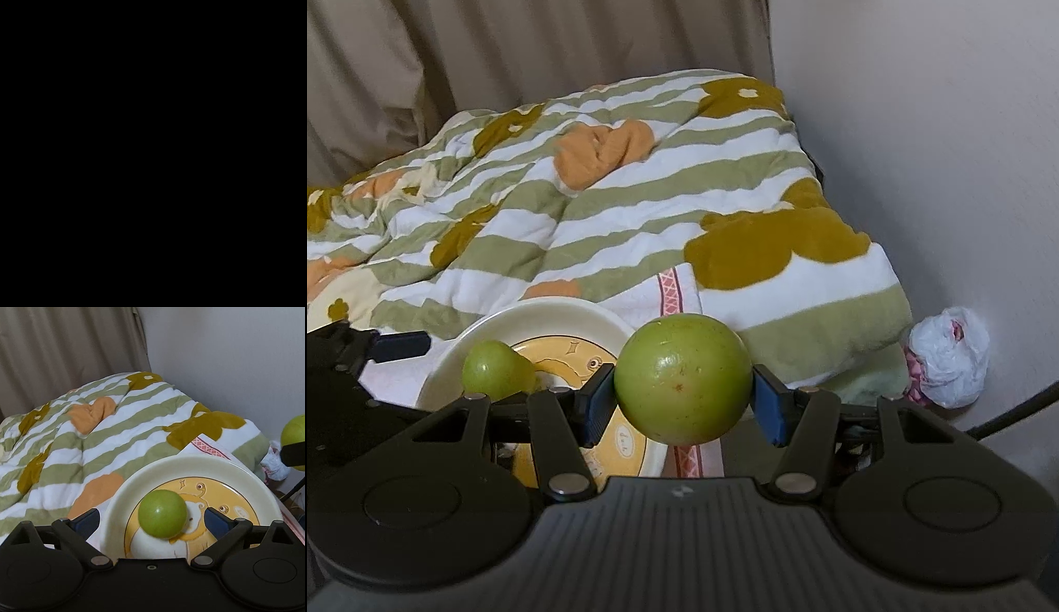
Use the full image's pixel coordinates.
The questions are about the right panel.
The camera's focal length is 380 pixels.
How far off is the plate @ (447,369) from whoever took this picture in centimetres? 26.2
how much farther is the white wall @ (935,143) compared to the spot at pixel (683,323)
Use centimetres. 33.7
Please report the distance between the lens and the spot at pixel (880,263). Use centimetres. 39.2
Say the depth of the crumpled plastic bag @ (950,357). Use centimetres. 48.2
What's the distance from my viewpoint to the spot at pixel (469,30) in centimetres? 84.8
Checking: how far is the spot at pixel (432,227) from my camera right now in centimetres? 70.8
